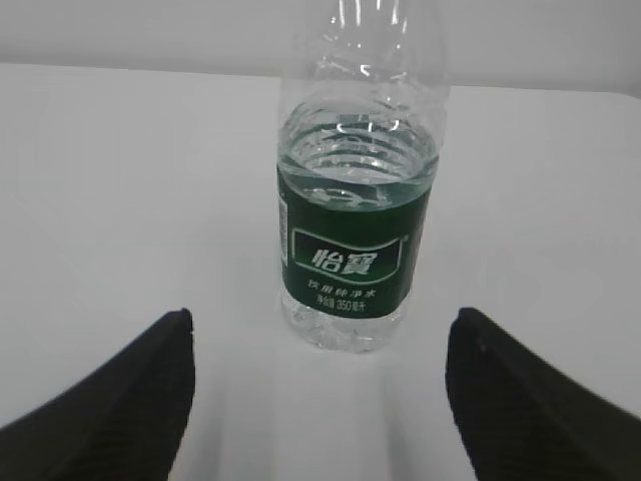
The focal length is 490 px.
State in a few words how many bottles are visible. One bottle
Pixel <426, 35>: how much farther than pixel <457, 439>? Roughly 25.0 cm
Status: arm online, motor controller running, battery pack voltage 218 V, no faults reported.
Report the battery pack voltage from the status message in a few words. 218 V
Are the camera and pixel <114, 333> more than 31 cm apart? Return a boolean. False
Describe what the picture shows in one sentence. A clear plastic water bottle with a green label stands on a white surface, with two dark gripper fingers in the foreground.
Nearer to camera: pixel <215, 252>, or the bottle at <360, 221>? The bottle at <360, 221>
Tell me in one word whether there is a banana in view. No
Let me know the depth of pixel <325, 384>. Roughly 20.7 cm
